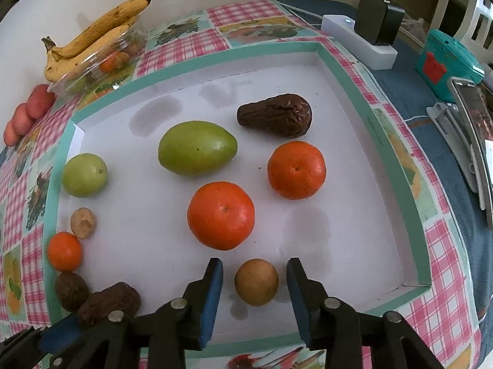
Input: depth of the white tray near (364,214)
(1) 2.7in
(2) 5.2in
Output: (2)
Input: Could you tell me the width of the small brown round fruit near (256,281)?
(1) 0.6in
(2) 1.8in
(3) 1.0in
Output: (3)
Input: How far off is the big orange near (221,215) from the small brown round fruit near (256,281)?
(1) 3.4in
(2) 1.6in
Output: (2)
